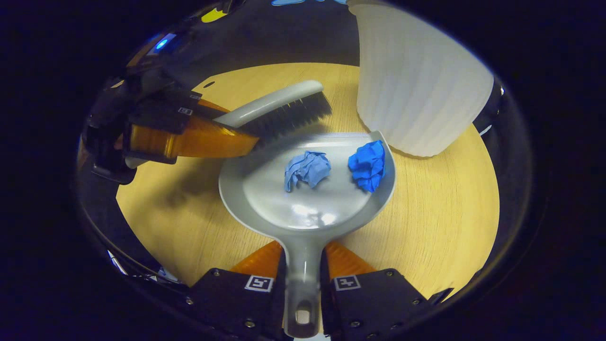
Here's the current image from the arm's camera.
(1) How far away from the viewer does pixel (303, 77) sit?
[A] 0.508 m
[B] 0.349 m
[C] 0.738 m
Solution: [B] 0.349 m
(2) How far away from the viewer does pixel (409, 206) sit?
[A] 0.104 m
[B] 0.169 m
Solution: [B] 0.169 m
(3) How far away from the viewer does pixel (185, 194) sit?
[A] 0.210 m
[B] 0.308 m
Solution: [A] 0.210 m
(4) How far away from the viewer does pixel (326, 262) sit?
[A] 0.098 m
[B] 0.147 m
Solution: [A] 0.098 m
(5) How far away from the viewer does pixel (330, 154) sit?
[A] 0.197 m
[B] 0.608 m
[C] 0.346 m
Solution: [A] 0.197 m
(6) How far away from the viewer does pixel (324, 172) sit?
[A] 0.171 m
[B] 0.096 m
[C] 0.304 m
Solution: [A] 0.171 m
